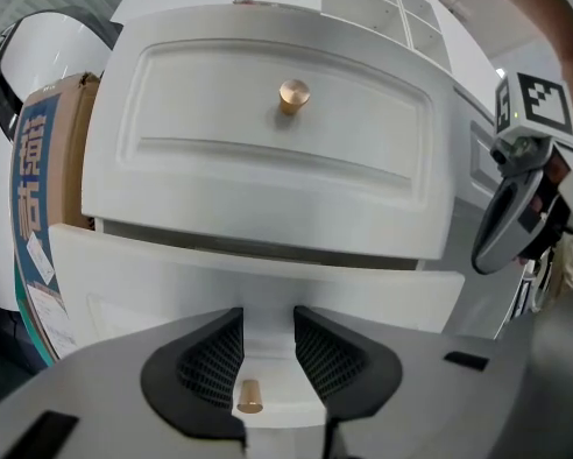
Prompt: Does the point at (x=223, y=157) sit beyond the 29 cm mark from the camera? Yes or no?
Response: no

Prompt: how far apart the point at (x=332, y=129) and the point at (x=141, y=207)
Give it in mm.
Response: ~166 mm

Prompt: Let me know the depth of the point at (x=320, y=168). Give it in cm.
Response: It's roughly 13.1 cm from the lens.

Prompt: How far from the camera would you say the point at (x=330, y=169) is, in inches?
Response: About 5.2 in.

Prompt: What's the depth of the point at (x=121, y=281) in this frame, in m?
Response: Looks like 0.132 m.

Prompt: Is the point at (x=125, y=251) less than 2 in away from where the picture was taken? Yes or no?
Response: no

